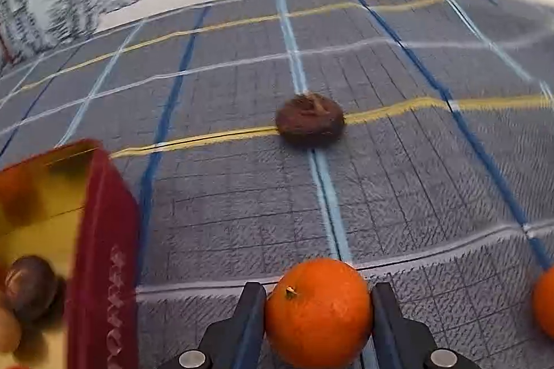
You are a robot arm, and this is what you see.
Edge to edge, the dark brown fruit at column 310, row 120 spans 39 millimetres.
The distance between the lens and the dark brown fruit at column 310, row 120 is 194 millimetres.
